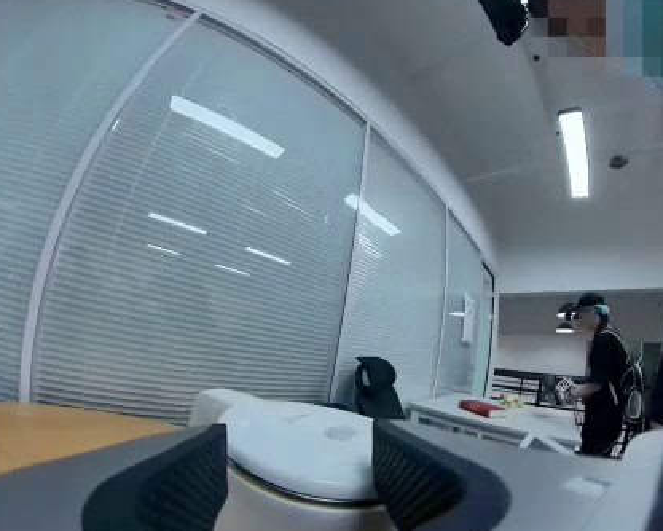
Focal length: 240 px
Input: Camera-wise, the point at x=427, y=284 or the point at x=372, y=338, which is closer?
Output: point at x=372, y=338
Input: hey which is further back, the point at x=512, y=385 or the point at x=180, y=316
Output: point at x=512, y=385
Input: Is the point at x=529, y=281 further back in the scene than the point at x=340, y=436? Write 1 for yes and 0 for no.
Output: 1
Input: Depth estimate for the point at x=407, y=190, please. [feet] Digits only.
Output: 5.3
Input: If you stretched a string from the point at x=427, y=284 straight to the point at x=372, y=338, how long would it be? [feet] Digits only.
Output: 2.3
